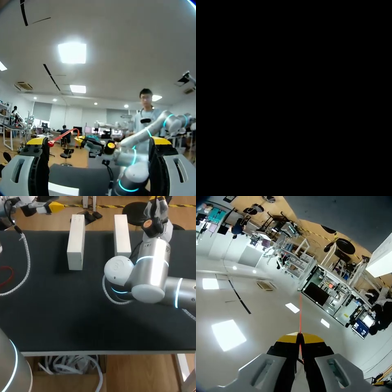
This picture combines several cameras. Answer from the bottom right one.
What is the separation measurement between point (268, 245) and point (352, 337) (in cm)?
509.2

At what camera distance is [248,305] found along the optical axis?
2.314m

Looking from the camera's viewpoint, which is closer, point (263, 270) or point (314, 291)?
point (314, 291)

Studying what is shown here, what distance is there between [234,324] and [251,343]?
552 mm

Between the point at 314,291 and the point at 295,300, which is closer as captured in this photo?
the point at 314,291

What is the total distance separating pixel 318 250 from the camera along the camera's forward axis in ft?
9.349

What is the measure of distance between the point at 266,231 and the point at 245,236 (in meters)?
1.276

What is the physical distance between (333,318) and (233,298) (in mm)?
6244

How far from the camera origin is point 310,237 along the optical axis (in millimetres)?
2201

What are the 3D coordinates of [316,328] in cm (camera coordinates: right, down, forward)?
(98.2, 152.3, 349.3)

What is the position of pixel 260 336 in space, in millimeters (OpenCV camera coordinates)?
(-773, 957, 1684)

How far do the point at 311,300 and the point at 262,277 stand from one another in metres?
3.886

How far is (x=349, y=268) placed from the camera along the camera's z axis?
2.174 metres

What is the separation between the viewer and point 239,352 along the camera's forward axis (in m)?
1.051

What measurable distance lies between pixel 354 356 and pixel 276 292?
4.629m

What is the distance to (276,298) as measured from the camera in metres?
3.844

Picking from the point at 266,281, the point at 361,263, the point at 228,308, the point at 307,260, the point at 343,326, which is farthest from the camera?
the point at 343,326

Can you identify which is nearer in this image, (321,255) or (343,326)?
(321,255)

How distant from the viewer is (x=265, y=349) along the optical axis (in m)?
1.445

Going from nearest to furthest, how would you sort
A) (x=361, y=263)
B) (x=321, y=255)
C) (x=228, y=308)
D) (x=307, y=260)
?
(x=361, y=263) → (x=228, y=308) → (x=321, y=255) → (x=307, y=260)

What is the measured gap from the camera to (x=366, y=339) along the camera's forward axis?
2.072 meters

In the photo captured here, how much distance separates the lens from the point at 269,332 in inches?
77.64

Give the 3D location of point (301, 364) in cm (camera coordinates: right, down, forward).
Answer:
(13.7, 160.2, 147.5)
